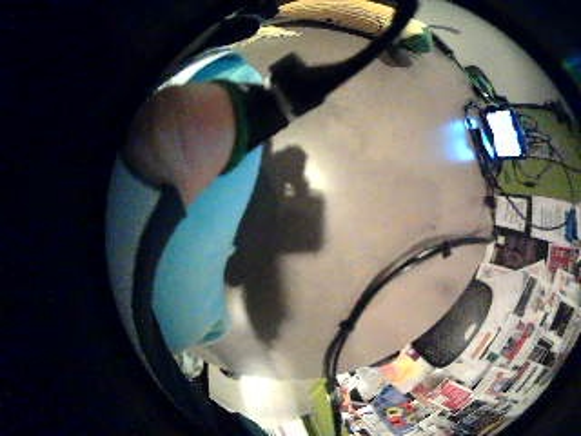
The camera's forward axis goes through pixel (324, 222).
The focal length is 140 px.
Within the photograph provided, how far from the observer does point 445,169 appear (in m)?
0.09

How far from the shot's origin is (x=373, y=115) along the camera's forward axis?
8.4cm
